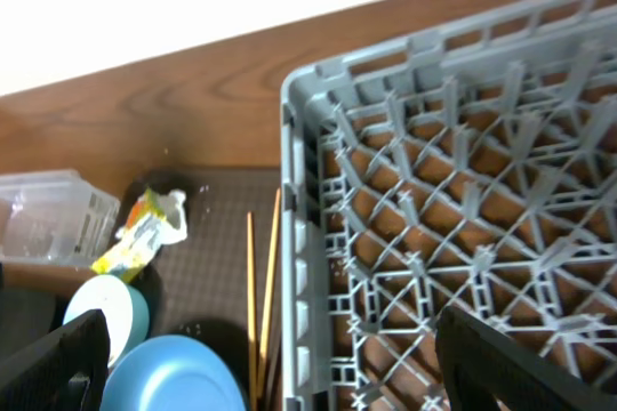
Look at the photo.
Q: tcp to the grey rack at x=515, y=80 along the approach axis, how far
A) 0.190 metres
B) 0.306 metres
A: B
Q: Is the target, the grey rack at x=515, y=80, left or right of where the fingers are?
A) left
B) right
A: B
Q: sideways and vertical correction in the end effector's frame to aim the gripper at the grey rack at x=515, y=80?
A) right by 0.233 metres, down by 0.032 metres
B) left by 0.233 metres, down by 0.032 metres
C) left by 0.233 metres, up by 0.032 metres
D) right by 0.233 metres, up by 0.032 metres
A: D
